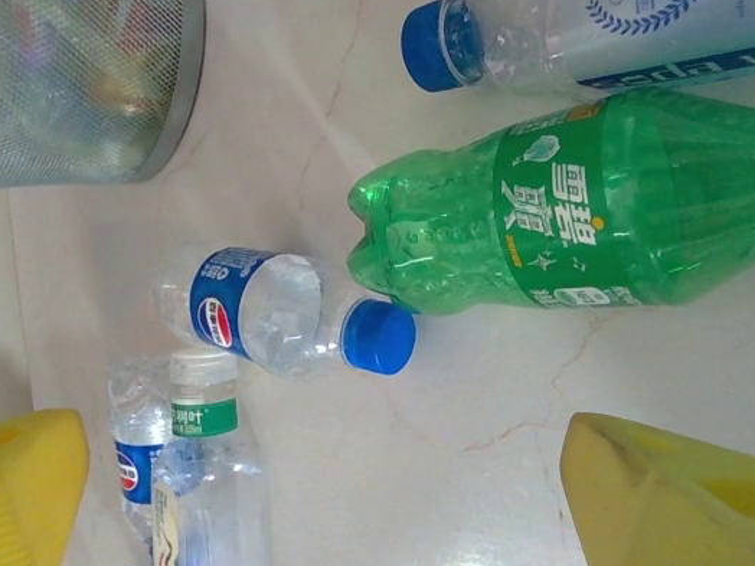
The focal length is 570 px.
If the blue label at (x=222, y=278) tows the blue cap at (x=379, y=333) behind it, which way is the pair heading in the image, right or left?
left
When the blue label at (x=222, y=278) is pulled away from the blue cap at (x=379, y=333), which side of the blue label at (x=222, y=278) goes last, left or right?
right
